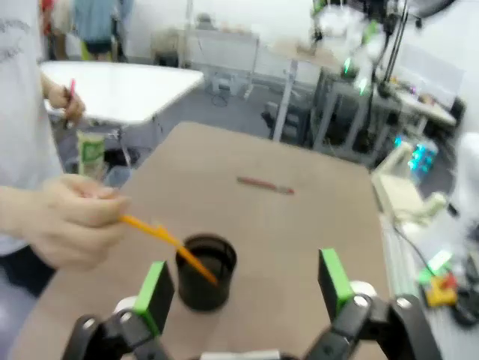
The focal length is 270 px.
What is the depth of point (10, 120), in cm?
36.7
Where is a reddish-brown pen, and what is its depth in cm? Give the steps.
Pixel: (265, 185)
Edges: (236, 178), (294, 192)
Apparent size = √((294 − 236)² + (192 − 178)²) = 60 px
Physical size ≈ 14.1 cm
Distance from the camera = focal length × physical size ÷ apparent size = 270 × 14.1 ÷ 60 = 63.5 cm
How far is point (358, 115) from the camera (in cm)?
215.6
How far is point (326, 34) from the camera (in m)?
2.023
